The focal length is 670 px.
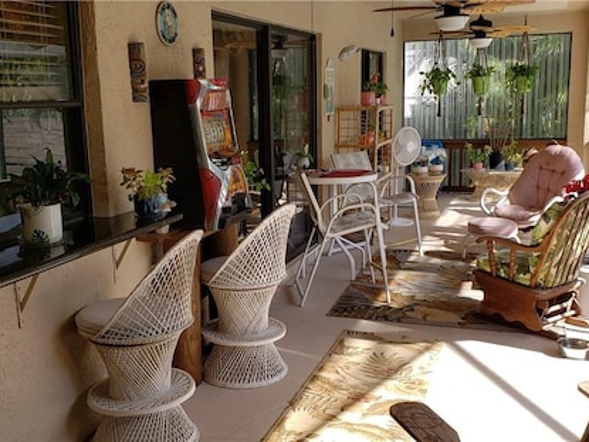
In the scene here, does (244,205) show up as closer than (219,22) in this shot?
Yes

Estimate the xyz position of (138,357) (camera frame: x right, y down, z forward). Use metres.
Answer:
(-0.64, 0.56, 2.72)

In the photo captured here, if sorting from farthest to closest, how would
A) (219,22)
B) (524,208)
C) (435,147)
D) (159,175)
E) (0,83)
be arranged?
(435,147) → (524,208) → (219,22) → (159,175) → (0,83)

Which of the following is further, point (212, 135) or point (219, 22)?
point (219, 22)

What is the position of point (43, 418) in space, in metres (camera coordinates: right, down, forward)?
(-1.03, 0.81, 2.70)

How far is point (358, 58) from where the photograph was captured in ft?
24.7

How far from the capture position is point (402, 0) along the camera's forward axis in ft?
26.4

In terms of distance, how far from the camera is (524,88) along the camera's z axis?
824 cm

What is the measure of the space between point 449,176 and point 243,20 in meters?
5.83

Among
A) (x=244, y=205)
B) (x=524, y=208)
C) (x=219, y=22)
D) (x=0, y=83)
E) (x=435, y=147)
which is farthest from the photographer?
(x=435, y=147)

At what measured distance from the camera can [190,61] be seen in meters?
3.93

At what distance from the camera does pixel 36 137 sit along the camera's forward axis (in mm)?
2814

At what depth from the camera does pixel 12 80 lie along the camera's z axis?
2.65 meters

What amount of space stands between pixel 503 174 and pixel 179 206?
18.3ft

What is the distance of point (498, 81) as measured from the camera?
9.70m

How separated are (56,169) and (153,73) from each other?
1.03 meters

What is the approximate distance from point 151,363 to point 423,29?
7926 mm

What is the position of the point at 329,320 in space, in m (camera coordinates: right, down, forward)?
(0.24, 0.68, 4.56)

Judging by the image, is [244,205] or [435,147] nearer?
[244,205]

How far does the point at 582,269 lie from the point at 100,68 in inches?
128

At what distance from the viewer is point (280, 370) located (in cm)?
367

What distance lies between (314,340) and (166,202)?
1.47m

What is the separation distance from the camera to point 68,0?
2.94 m
